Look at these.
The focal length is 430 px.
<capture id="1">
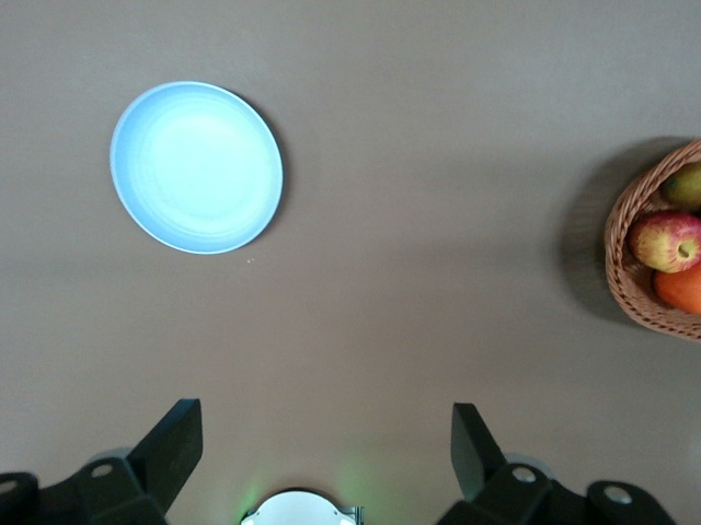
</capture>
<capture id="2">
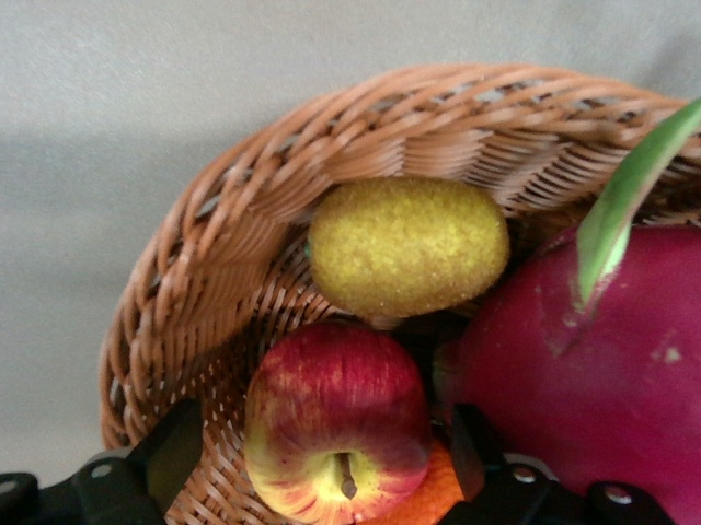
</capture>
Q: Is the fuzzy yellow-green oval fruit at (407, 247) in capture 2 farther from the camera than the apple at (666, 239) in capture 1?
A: No
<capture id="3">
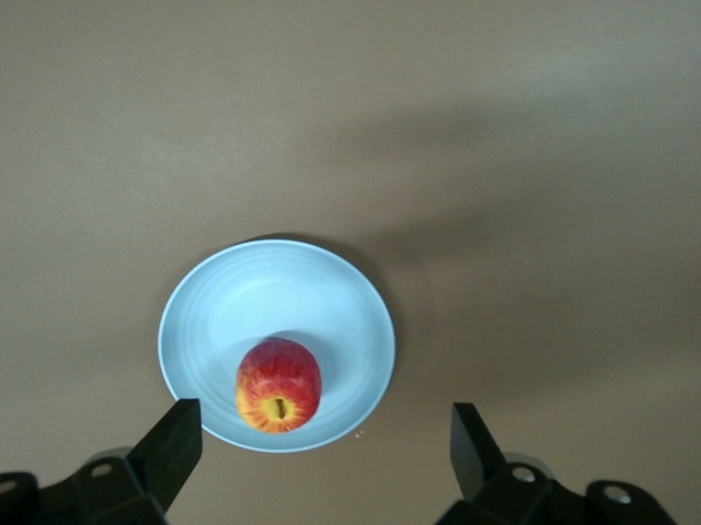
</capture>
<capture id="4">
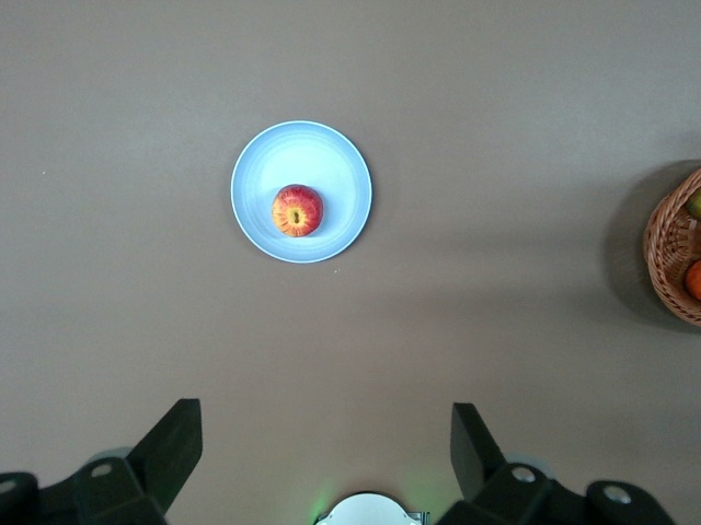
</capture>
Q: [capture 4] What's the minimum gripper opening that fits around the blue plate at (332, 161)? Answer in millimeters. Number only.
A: 199
